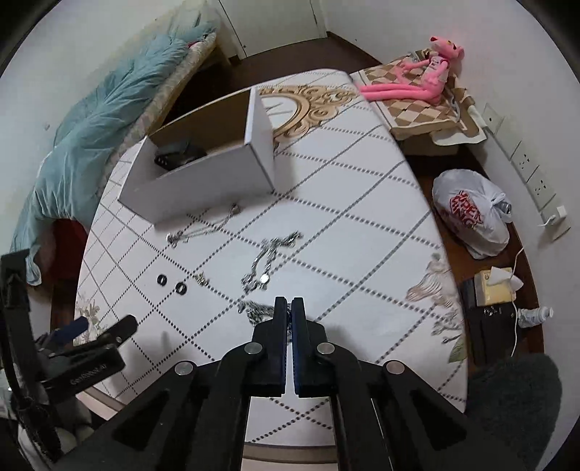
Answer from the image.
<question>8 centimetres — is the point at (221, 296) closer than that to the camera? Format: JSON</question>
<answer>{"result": false}</answer>
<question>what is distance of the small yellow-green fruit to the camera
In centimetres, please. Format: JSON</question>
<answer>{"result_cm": null}</answer>
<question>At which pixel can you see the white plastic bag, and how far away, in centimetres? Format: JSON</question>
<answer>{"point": [468, 214], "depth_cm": 41.3}</answer>
